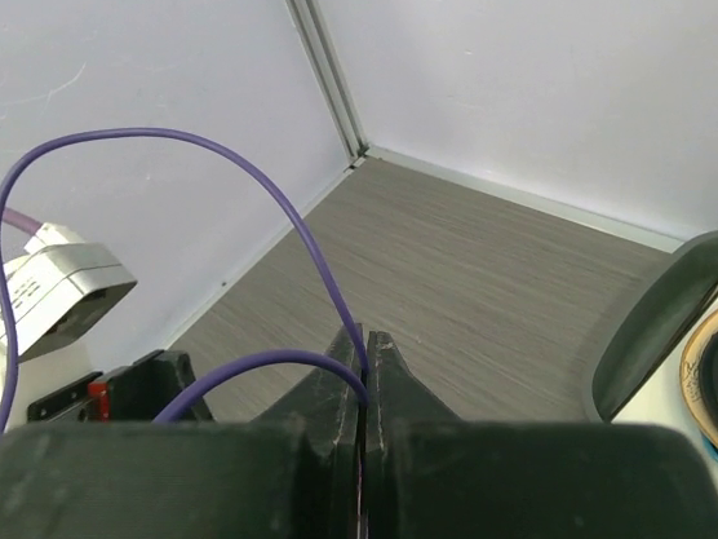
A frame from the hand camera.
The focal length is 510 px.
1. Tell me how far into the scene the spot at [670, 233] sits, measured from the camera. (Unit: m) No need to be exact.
Around 0.54 meters
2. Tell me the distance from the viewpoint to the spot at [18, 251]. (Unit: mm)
Around 563 millimeters
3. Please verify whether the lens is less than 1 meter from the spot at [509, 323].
Yes
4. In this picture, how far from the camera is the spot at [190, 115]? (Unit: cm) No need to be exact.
Around 64 centimeters
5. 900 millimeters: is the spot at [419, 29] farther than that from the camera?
No
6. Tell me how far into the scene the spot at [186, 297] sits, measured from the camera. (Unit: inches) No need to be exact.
Around 29 inches
